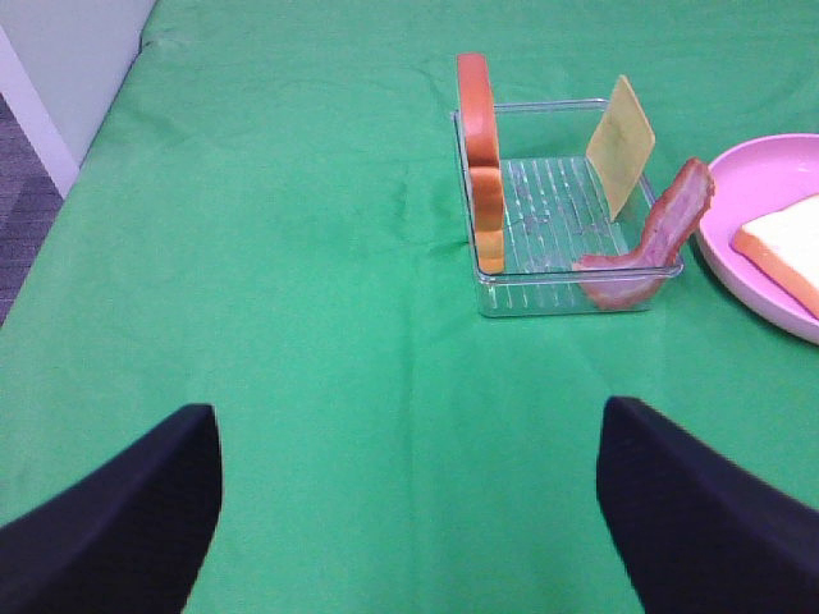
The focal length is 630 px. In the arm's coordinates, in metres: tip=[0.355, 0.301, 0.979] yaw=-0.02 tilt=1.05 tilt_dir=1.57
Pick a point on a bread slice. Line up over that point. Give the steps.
Bread slice: at (781, 242)
Where the gripper would land: below the picture
Error right in the picture ≈ 0.259 m
Error up in the picture ≈ 0.249 m
Picture right, in the arm's axes = (cos(yaw), sin(yaw)) = (cos(-0.02), sin(-0.02)) = (1.000, -0.020)
Picture up, in the arm's axes = (-sin(yaw), cos(yaw)) = (0.020, 1.000)
Move = error right * picture right + error up * picture up = 0.259 * (1.000, -0.020) + 0.249 * (0.020, 1.000) = (0.264, 0.244) m
New position = tip + move = (0.355, 0.301) + (0.264, 0.244) = (0.619, 0.545) m
Length of the move = sqrt(0.264^2 + 0.244^2) = 0.359 m
Already lined up (within 0.02 m)? 0.359 >= 0.02, so no
